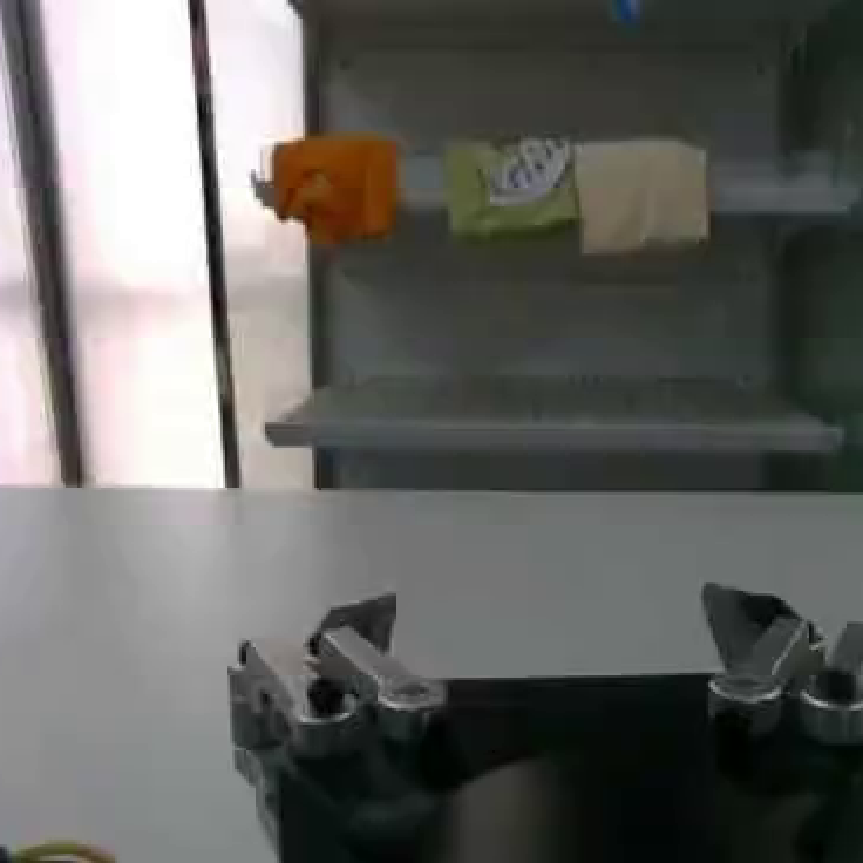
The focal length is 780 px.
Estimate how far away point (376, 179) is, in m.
1.125
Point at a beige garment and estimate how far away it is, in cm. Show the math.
Pixel: (639, 179)
Edges: (579, 199), (708, 190)
Size in the image = √((708 − 579)² + (199 − 190)²) = 129 px
Physical size ≈ 18.8 cm
Distance from the camera = focal length × physical size / size in the image = 780 × 18.8 / 129 = 113.7 cm
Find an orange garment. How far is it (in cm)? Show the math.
Pixel: (331, 170)
Edges: (275, 191), (397, 191)
Size in the image = 397 − 275 = 122 px
Physical size ≈ 18.0 cm
Distance from the camera = focal length × physical size / size in the image = 780 × 18.0 / 122 = 115.1 cm
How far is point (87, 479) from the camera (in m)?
1.892
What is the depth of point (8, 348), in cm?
184.0
